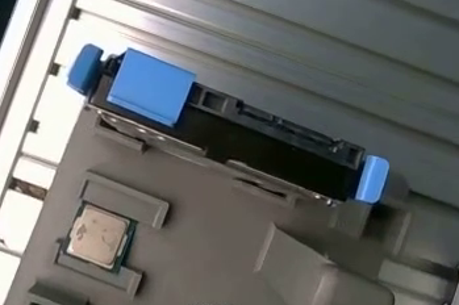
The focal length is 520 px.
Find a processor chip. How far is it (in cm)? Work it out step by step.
Position in the image: (97, 235)
Opposite edges: (73, 227), (123, 246)
Span in the image = √((123 − 73)² + (246 − 227)²) = 53 px
True span ≈ 3.3 cm
Distance = focal length × true span ÷ span in the image = 520 × 3.3 ÷ 53 = 32.4 cm
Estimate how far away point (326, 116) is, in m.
0.345
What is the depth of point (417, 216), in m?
0.343
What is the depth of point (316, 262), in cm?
21.9
